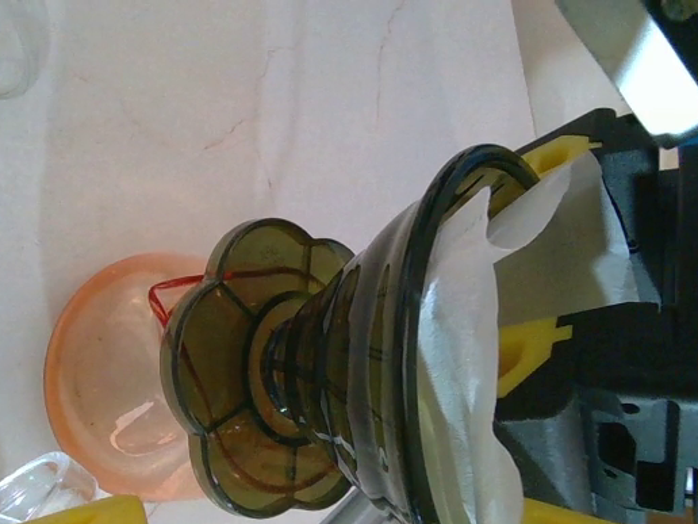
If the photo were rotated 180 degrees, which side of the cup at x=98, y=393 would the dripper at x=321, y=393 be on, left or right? Left
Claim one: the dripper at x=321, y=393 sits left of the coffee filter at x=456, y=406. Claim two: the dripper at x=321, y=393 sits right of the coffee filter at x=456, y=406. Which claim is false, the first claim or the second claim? The second claim
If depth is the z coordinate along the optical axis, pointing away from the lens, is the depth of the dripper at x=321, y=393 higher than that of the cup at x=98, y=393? No
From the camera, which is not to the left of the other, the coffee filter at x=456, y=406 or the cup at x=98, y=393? The coffee filter
